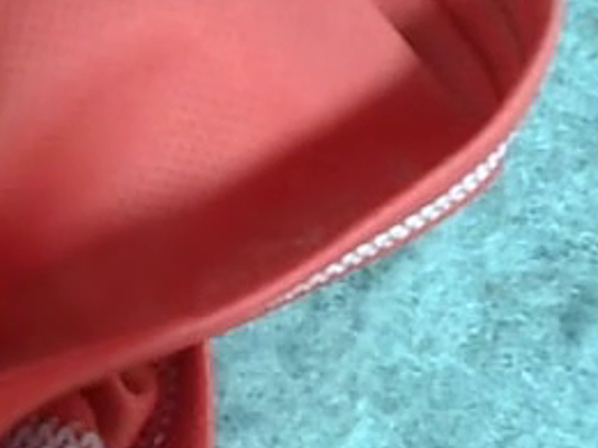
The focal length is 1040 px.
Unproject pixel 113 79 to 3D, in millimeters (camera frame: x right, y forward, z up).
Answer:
(-25, 142, 20)

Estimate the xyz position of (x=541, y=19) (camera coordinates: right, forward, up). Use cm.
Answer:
(3.4, 16.1, 2.9)

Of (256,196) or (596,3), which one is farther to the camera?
(596,3)

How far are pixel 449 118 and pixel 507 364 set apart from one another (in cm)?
4.1

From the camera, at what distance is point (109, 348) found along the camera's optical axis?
0.135 meters

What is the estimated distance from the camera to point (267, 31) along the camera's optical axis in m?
0.150

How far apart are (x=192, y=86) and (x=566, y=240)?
6.8 cm

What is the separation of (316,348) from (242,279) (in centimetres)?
2.7

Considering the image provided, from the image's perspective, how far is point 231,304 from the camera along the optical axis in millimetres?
140

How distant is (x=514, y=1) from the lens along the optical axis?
0.528ft

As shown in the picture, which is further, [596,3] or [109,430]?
[596,3]

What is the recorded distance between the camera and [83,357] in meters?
0.133

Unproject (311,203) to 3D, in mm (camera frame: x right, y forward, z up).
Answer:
(2, 147, 3)

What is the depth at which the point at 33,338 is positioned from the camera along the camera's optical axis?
13.7 centimetres

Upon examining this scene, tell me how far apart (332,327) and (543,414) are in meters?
0.036

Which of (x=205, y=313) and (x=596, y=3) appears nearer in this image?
(x=205, y=313)

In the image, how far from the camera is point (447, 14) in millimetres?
161

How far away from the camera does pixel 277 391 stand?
161 millimetres

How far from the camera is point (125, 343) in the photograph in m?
0.136

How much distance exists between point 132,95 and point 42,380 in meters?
0.041

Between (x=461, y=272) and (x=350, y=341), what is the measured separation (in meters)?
0.021
